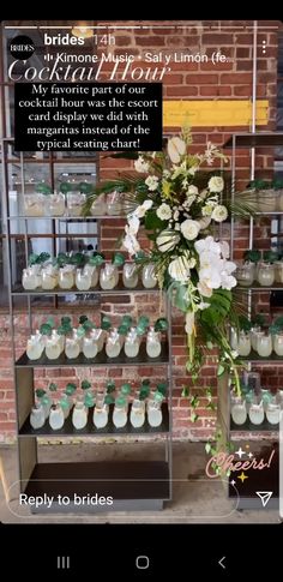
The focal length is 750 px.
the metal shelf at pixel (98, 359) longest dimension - 0.79 metres
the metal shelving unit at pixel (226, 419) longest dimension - 1.88 metres
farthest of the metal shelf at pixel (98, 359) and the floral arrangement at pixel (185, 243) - the metal shelf
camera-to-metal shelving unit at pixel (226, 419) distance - 3.89 metres
